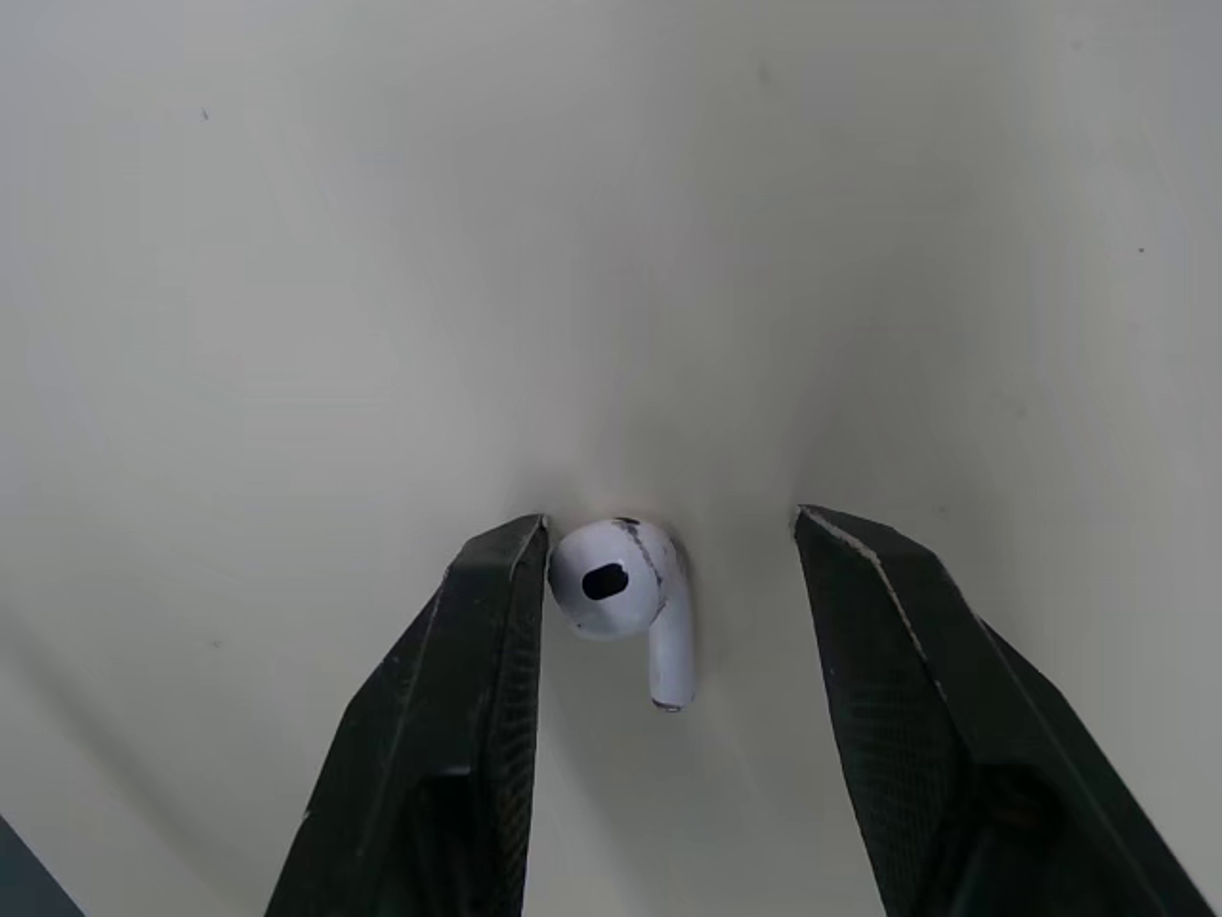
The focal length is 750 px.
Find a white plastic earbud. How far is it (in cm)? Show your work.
Pixel: (617, 577)
Edge pixels: (576, 633), (690, 601)
Apparent size = sqrt((690 - 576)**2 + (633 - 601)**2) = 118 px
Physical size ~ 1.7 cm
Depth = focal length * physical size / apparent size = 750 * 1.7 / 118 = 10.8 cm
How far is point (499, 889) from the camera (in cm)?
6.7
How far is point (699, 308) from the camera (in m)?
0.093
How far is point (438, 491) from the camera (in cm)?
10.2
